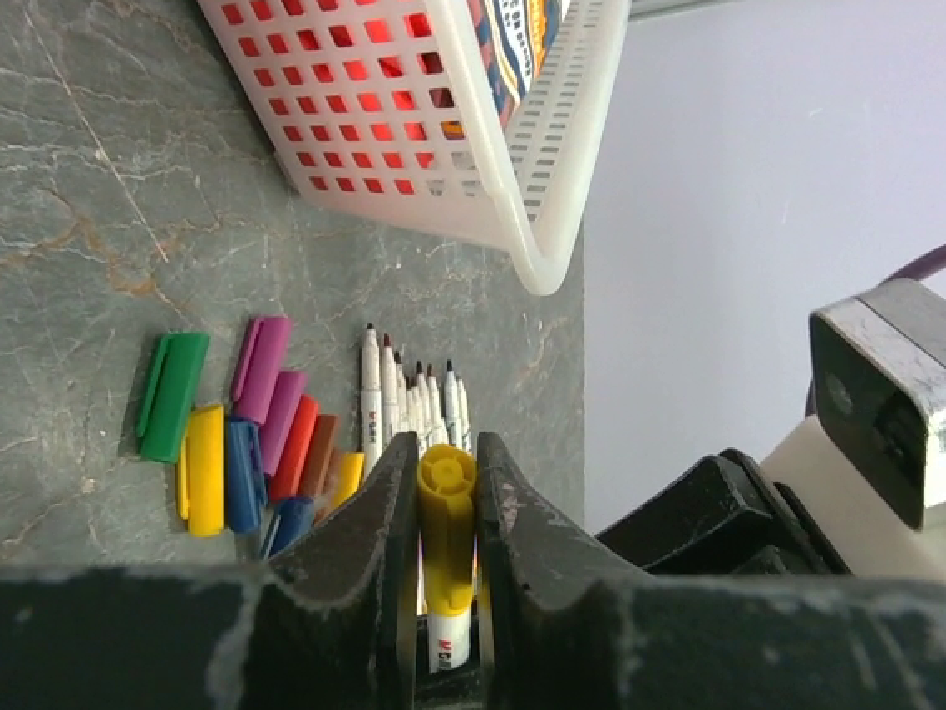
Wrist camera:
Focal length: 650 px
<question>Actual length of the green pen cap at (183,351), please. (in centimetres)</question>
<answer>3.9 centimetres</answer>
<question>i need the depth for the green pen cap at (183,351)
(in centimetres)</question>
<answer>20.0 centimetres</answer>
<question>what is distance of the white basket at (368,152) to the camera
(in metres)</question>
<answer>0.216 metres</answer>
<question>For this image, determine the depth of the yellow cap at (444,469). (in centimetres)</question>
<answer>12.1 centimetres</answer>
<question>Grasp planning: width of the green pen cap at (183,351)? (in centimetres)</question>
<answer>1.4 centimetres</answer>
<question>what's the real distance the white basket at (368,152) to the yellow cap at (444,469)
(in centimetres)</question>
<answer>13.4 centimetres</answer>
